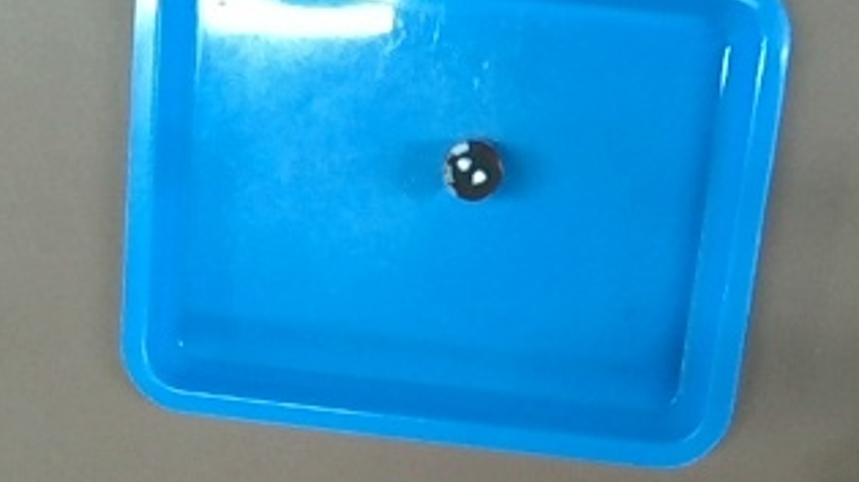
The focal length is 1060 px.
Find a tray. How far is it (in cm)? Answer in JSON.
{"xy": [230, 347], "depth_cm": 60.3}
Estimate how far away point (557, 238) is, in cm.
58.3
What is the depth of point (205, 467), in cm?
61.9
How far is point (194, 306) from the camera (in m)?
0.60
